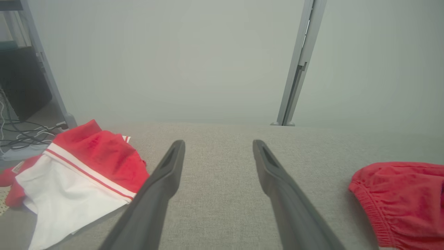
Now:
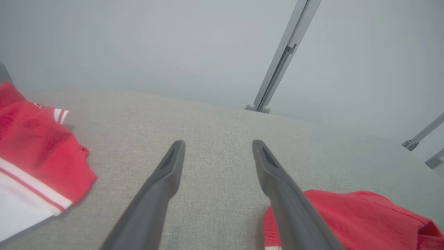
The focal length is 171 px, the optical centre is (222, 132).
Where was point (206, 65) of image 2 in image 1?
[228, 94]
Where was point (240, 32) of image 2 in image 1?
[254, 62]
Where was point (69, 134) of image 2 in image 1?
[134, 150]
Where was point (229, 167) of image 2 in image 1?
[254, 168]
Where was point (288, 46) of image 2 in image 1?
[299, 64]
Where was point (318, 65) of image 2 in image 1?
[333, 75]
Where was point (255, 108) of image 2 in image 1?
[279, 124]
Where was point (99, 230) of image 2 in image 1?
hidden
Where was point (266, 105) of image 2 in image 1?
[290, 121]
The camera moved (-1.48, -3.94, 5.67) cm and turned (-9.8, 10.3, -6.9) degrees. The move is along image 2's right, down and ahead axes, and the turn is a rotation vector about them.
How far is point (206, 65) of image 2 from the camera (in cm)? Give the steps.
In image 1: (228, 94)
Lens distortion: small
With the camera's turn undone = (228, 94) rotated by (9.8, -10.3, 6.9) degrees = (203, 61)
Disparity in y = 61 - 65 = -4 px, too small to triangulate
Depth ≈ 61.4 cm
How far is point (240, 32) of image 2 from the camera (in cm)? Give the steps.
In image 1: (254, 62)
Lens distortion: small
With the camera's turn undone = (254, 62) rotated by (9.8, -10.3, 6.9) degrees = (235, 30)
Disparity in x = 235 - 240 = -5 px, too small to triangulate
Depth ≈ 55.5 cm
